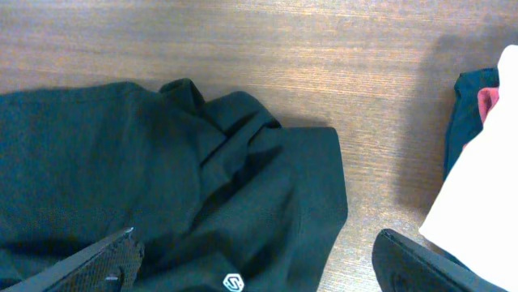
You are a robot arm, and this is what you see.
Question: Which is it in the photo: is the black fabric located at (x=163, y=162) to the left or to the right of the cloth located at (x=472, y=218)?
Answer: Left.

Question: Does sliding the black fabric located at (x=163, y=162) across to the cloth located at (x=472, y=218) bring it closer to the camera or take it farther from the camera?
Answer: Closer.

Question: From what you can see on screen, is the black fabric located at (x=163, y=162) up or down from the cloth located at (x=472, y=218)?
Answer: Up.

